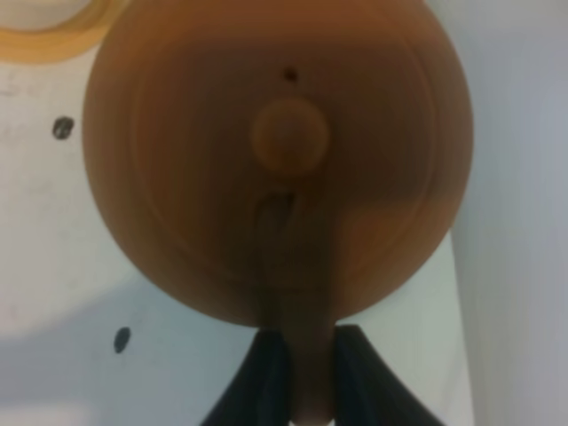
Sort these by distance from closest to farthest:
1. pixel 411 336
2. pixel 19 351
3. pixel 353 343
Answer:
1. pixel 353 343
2. pixel 19 351
3. pixel 411 336

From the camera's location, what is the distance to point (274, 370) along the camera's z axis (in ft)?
0.315

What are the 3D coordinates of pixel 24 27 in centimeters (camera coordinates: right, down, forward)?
(-8.3, -5.9, 17.3)

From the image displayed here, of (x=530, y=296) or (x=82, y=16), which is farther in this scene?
(x=530, y=296)

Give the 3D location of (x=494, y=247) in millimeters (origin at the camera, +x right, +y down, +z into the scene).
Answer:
(129, 20, 335)

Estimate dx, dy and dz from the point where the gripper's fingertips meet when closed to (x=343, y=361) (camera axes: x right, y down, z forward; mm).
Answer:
(8, -3, -20)

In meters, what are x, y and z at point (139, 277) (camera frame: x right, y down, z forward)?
(-0.054, 0.024, 0.202)

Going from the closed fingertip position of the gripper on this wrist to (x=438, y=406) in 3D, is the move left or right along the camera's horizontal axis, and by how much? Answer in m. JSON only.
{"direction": "right", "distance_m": 0.083}

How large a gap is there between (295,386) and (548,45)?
0.284 metres

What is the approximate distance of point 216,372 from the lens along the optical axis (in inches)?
8.81

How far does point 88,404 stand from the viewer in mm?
193

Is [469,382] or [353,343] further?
[469,382]

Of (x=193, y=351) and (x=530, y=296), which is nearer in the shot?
(x=193, y=351)

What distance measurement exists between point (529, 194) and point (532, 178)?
11 mm

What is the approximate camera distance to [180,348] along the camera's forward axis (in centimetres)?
21.4

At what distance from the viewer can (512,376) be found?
0.348 meters

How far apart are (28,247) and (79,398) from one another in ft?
0.184

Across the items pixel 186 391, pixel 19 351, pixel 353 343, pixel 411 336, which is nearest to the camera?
pixel 353 343

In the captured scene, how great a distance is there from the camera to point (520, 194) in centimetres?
34.5

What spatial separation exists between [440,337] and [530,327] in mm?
83

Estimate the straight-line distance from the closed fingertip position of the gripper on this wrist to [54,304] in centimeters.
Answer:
10.3

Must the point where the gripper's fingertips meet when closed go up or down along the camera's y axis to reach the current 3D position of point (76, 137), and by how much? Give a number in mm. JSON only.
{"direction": "up", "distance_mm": 56}

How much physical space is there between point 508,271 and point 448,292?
58mm

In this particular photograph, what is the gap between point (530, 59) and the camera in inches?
12.66

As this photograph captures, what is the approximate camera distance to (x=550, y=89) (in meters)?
0.319

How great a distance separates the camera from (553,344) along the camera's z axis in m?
0.356
